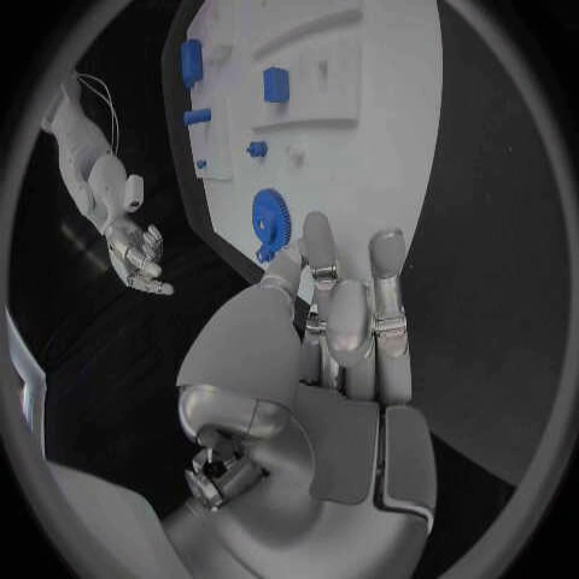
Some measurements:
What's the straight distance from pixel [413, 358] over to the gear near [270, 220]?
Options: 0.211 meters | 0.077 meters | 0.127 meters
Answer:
0.211 meters
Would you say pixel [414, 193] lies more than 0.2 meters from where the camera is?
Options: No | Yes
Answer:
No
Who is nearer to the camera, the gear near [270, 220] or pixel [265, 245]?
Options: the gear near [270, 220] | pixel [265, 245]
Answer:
the gear near [270, 220]
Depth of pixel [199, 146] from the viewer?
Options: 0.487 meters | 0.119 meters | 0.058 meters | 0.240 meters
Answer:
0.240 meters
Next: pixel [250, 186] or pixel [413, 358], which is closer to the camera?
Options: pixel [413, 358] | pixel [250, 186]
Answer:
pixel [413, 358]
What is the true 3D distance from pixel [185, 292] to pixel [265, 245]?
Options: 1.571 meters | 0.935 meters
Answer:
0.935 meters
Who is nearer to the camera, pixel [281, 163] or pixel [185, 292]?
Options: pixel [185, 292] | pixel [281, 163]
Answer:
pixel [281, 163]
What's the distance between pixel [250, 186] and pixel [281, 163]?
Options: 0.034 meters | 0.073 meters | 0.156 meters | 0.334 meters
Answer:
0.073 meters
